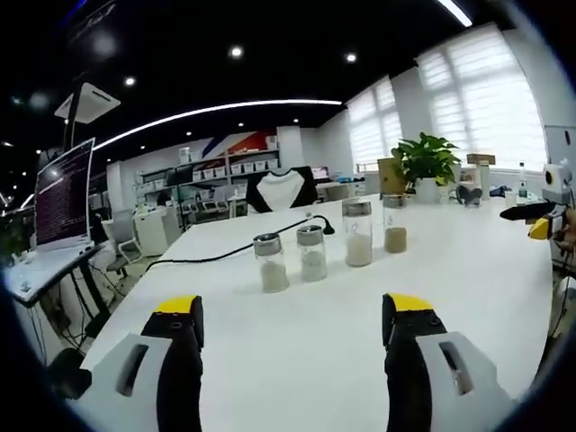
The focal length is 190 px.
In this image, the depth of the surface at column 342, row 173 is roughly 476.8 cm.
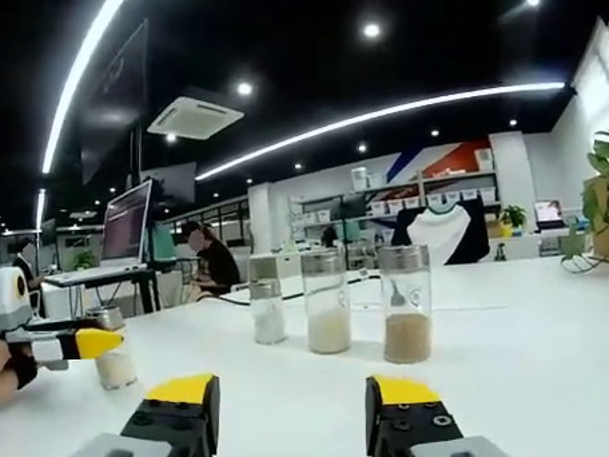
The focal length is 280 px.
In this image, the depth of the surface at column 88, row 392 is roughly 19.9 cm.
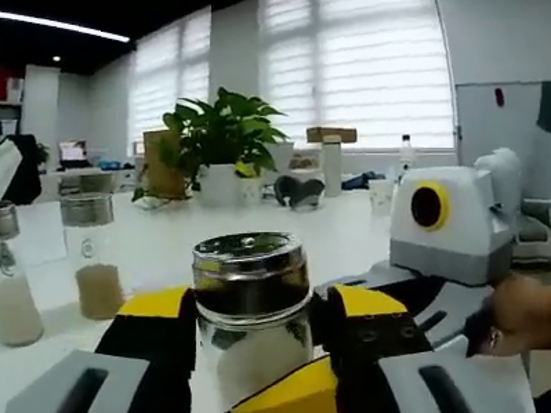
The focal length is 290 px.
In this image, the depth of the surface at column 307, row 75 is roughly 234.3 cm.
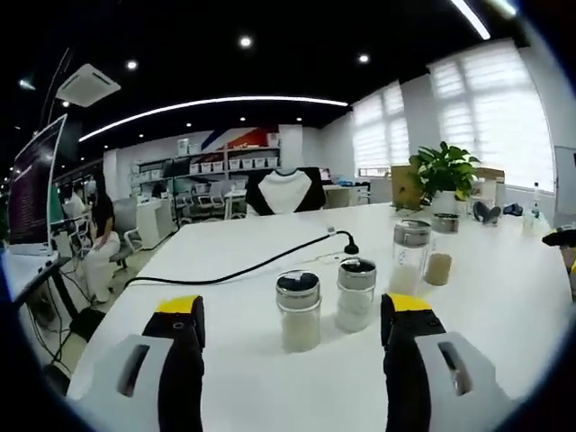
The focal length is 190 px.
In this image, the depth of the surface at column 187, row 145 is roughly 419.3 cm.
